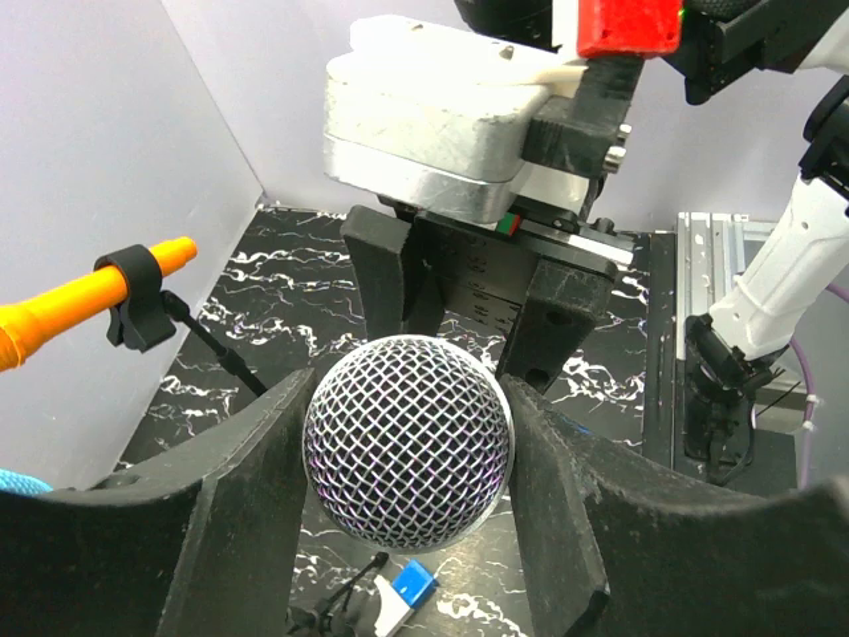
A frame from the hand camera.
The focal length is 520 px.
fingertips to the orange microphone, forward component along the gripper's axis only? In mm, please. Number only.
172

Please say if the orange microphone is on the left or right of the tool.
left

